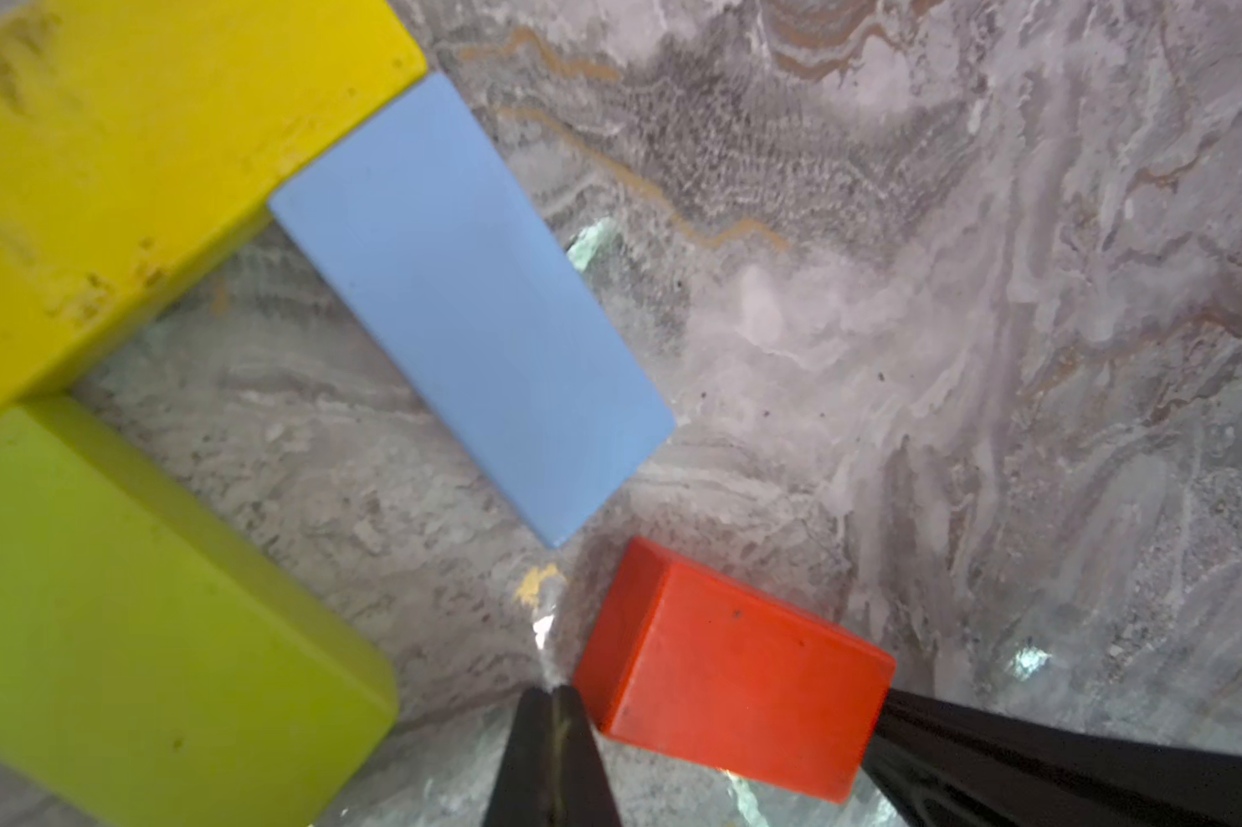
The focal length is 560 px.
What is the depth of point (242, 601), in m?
0.072
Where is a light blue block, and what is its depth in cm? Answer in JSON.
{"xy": [409, 216], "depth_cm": 7.5}
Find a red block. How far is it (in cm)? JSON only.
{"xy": [716, 676], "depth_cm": 9.8}
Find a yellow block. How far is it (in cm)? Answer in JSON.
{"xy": [18, 201], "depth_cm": 6.1}
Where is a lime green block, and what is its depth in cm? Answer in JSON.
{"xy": [52, 602], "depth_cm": 6.5}
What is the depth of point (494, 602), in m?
0.099
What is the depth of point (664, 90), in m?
0.102
